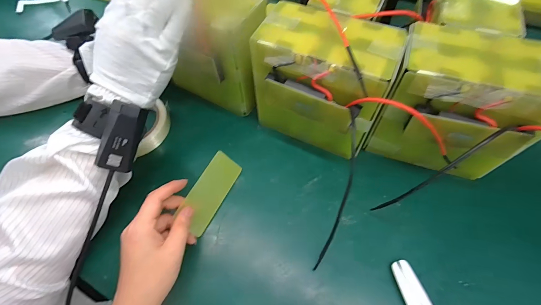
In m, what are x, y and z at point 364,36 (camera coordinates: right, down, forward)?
(0.090, -0.112, 0.257)

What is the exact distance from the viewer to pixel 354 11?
27.9 centimetres

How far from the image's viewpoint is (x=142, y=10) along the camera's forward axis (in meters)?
0.271

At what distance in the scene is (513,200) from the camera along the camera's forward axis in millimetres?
429

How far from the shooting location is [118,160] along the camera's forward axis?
26.6 centimetres

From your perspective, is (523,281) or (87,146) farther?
(523,281)

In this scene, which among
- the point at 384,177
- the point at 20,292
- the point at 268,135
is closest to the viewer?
the point at 20,292

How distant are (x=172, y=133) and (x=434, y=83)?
326mm

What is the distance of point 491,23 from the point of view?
0.255 metres

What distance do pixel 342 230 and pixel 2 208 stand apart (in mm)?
340

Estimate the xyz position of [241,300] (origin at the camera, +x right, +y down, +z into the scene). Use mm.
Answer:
(-30, 150, 269)

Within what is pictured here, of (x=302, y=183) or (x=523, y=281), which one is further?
(x=523, y=281)

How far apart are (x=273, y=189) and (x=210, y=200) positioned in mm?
80

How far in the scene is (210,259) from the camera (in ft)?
0.953

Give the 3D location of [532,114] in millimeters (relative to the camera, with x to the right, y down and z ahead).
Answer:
(226, -33, 229)

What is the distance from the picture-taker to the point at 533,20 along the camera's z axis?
488 millimetres

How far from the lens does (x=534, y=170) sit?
1.231 feet

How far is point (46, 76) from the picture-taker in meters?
0.380

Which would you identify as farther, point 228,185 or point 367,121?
point 228,185

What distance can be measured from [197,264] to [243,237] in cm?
5.7

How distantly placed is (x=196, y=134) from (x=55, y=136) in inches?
6.32

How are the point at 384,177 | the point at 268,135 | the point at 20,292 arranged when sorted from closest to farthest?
the point at 20,292 → the point at 384,177 → the point at 268,135

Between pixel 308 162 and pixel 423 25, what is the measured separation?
7.62 inches
